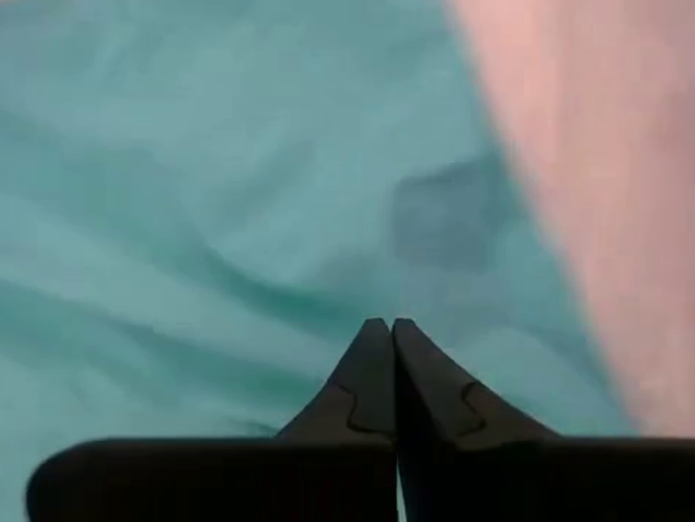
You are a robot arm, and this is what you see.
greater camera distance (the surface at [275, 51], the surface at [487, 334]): the surface at [275, 51]
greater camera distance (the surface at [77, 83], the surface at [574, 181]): the surface at [77, 83]
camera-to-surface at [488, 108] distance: 0.24 meters
